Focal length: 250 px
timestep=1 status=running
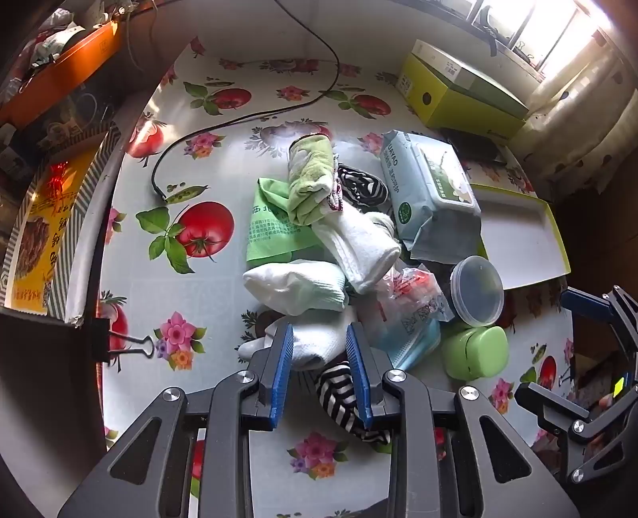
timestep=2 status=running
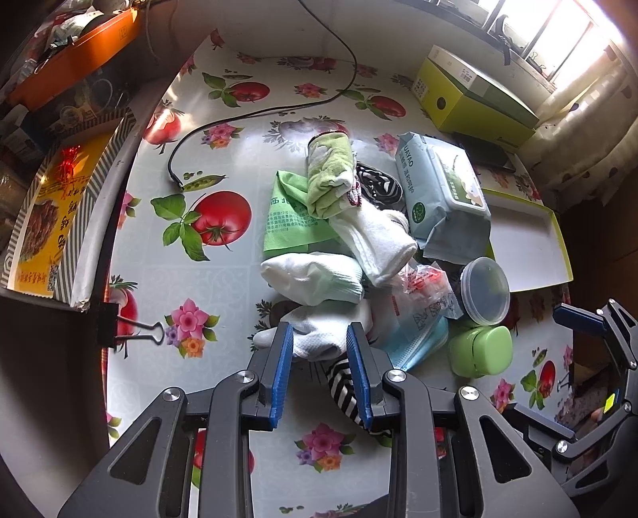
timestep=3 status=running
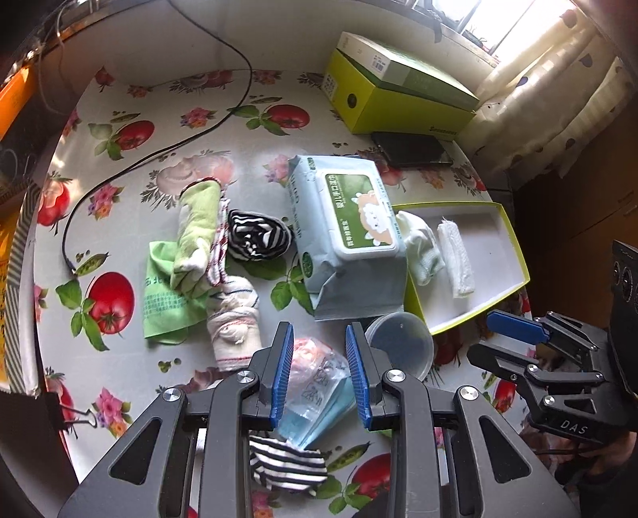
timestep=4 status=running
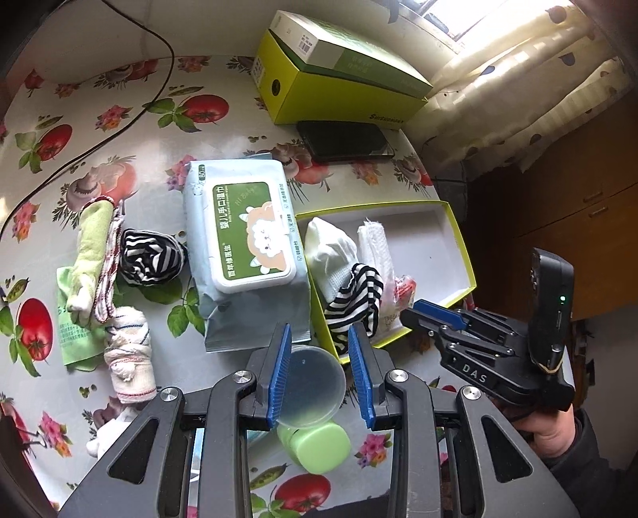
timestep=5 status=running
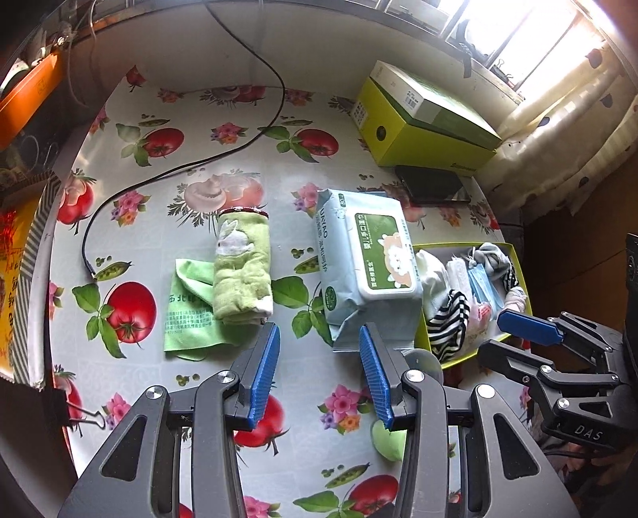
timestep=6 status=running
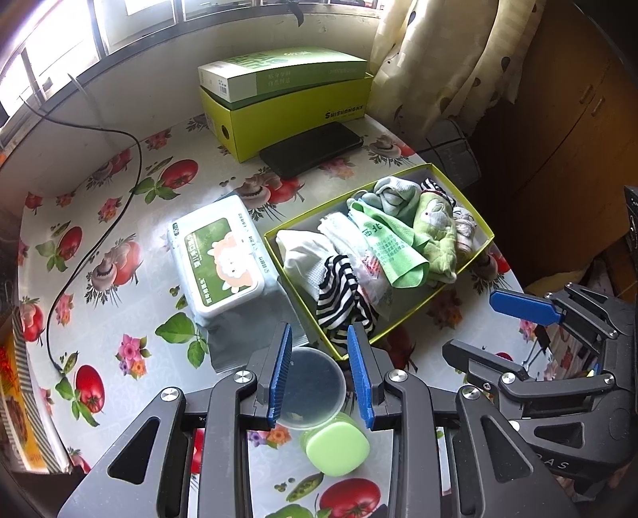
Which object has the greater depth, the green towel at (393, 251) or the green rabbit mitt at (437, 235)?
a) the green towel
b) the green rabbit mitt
b
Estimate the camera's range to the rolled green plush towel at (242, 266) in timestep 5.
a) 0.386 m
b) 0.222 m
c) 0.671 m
b
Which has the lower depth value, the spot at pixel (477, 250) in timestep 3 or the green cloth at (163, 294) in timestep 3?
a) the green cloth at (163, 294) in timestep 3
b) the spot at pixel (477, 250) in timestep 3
a
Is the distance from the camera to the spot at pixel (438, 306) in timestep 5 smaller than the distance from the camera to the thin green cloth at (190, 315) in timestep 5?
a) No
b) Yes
a
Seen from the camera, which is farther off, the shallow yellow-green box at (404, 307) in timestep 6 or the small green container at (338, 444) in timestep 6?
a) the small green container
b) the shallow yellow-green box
b
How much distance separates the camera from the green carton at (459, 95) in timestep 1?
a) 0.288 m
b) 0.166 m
a
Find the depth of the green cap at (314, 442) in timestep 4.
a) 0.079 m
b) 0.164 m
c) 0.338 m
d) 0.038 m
b
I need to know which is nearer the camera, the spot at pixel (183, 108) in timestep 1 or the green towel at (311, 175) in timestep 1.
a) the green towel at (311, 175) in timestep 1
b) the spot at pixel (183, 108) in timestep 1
a
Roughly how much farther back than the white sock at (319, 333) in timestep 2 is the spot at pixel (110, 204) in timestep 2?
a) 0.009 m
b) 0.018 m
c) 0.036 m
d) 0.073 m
d
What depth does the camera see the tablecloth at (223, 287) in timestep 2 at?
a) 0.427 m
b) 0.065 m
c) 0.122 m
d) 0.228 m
d
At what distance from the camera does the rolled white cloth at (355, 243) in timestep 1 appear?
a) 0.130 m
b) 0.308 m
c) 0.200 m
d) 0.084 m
c
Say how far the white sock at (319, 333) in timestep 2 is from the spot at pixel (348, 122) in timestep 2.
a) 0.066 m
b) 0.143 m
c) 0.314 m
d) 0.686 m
c
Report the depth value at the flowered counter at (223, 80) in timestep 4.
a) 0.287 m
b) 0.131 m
a
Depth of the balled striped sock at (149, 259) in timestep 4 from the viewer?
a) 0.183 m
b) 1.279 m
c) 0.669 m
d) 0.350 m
a
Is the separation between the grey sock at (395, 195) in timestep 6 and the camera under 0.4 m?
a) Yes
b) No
a
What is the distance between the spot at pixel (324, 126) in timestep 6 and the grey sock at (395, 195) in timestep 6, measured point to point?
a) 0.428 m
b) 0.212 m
b
